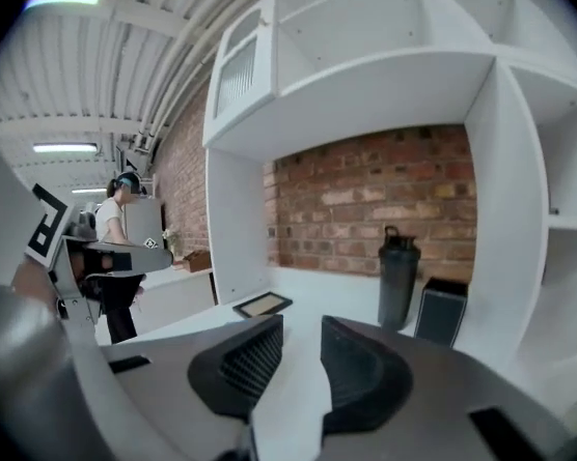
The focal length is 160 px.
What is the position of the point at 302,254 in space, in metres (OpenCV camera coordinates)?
(0.056, 0.096, 0.618)

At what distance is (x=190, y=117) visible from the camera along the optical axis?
1.31m

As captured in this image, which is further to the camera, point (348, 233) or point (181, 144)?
point (181, 144)

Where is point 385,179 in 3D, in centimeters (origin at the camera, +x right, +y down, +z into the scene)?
(29.2, -15.9, 41.6)

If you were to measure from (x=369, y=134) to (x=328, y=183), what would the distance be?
0.22 metres

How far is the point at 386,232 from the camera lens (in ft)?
1.03

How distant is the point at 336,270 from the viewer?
20.91 inches

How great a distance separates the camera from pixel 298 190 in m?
0.61

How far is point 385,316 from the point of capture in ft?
0.94

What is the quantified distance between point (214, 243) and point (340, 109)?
1.611 feet

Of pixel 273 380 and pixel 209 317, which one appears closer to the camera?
pixel 273 380

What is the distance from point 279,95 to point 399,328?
558 mm

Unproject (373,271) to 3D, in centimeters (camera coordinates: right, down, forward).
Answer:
(27.4, 13.4, 45.5)

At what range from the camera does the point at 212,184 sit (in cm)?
45.3

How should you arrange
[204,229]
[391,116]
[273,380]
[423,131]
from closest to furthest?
[273,380]
[391,116]
[423,131]
[204,229]

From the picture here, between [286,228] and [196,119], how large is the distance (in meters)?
1.45

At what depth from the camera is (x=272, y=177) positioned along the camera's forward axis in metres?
0.68

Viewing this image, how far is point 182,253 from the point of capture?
5.056ft

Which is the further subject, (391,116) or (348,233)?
(348,233)

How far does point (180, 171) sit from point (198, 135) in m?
0.52

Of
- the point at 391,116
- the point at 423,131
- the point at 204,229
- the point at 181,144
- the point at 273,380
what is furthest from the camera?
the point at 181,144

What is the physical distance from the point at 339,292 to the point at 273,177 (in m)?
0.54

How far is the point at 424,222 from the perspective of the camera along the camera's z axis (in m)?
0.36
